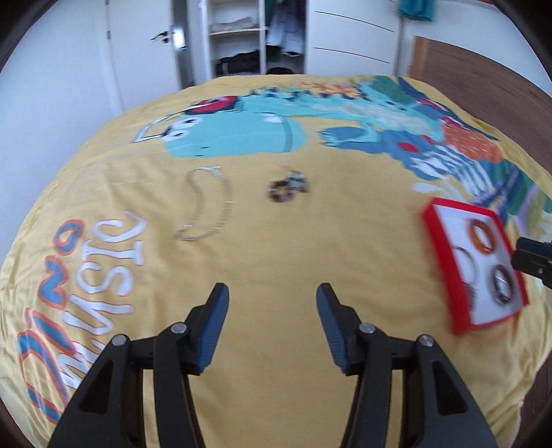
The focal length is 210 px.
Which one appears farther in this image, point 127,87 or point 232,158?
point 127,87

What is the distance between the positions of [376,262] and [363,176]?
0.17m

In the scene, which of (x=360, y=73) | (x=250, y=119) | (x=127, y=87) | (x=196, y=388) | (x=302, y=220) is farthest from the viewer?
(x=127, y=87)

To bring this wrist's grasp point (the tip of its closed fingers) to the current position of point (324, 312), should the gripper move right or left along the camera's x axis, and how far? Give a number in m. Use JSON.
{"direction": "right", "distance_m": 0.026}

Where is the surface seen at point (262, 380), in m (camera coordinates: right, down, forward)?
(-0.010, 0.131, 0.154)

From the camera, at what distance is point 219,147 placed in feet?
1.30

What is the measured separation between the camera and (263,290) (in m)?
0.22

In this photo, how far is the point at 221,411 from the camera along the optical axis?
5.15 inches

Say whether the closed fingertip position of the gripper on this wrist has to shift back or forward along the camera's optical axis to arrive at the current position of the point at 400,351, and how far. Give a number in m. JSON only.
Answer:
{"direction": "back", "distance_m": 0.068}

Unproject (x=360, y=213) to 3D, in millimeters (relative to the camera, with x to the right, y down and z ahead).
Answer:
(124, -26, 284)

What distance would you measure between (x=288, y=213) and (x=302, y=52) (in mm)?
1422

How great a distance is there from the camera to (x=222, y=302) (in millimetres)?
103

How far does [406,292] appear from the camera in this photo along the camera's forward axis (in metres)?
0.21

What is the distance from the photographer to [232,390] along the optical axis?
14.6cm

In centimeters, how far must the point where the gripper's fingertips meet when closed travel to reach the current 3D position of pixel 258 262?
10.9

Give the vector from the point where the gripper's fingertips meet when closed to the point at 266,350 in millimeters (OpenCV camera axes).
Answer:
(-6, 74, 44)

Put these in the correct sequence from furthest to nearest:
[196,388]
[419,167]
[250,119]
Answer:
[250,119] → [419,167] → [196,388]

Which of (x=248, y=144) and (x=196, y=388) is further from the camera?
(x=248, y=144)

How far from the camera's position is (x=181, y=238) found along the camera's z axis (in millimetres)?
258

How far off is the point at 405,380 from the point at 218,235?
0.25 meters

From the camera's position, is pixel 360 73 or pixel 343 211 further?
pixel 360 73

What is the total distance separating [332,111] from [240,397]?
0.67 meters

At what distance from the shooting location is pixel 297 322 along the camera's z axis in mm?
193

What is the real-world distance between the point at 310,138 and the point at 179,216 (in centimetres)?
31.0

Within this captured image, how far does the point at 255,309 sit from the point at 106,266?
0.21m

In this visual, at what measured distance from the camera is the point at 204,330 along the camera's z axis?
0.08 meters

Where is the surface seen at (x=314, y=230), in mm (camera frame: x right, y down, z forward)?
(52, -3, 268)
